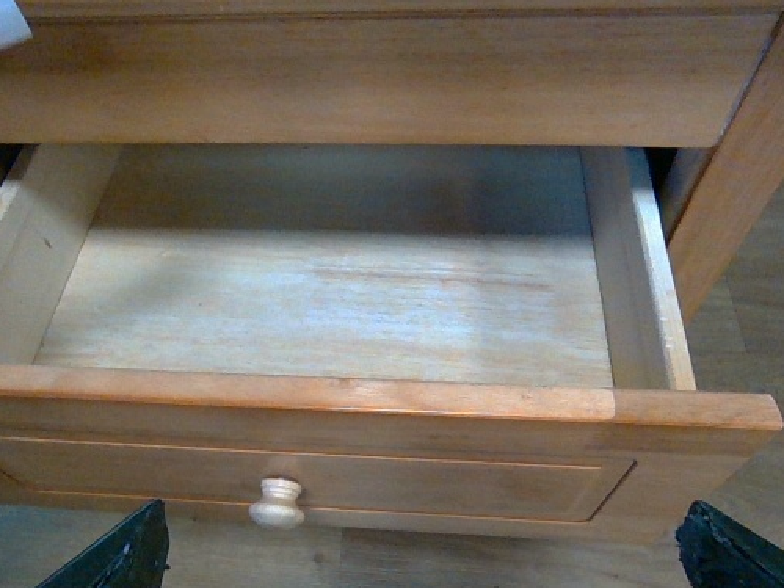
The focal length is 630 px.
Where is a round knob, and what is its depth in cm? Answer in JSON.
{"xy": [275, 510], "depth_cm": 26.6}
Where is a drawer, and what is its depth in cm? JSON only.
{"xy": [431, 336], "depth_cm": 35.9}
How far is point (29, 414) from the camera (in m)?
0.24
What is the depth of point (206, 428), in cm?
24.1
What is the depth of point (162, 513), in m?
0.10
